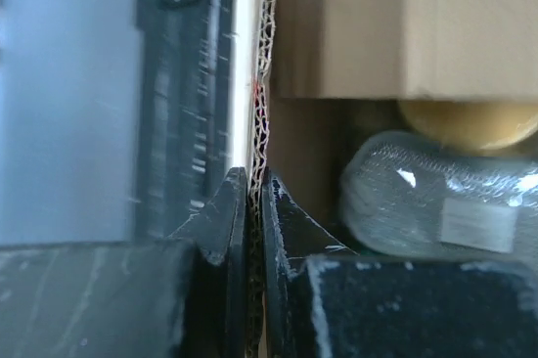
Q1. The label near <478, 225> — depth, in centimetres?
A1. I'd say 25.0cm.

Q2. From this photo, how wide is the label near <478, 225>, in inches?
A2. Close to 1.2in.

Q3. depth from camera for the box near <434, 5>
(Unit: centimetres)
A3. I'd say 17.6cm.

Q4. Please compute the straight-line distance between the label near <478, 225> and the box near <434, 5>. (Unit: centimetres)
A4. Somewhere around 15.5cm.

